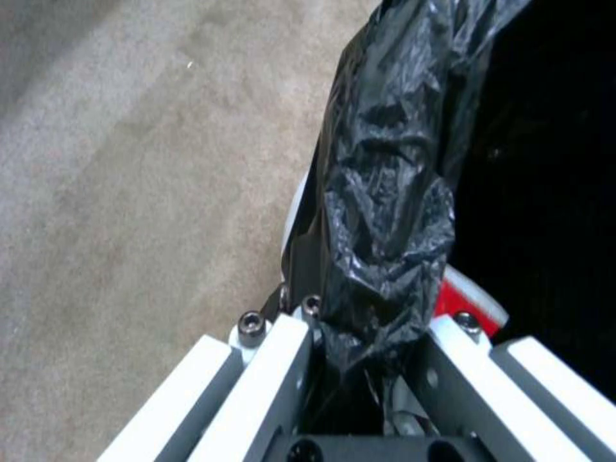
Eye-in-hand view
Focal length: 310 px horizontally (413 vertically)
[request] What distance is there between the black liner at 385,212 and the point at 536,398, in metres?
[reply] 0.048 m.
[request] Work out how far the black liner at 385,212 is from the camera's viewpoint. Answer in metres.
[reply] 0.083 m.
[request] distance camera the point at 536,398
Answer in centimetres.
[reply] 7.2 cm.
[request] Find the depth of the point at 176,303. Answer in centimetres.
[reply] 44.9 cm.
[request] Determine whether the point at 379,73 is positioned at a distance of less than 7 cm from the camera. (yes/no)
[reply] No.
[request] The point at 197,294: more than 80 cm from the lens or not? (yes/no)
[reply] No.
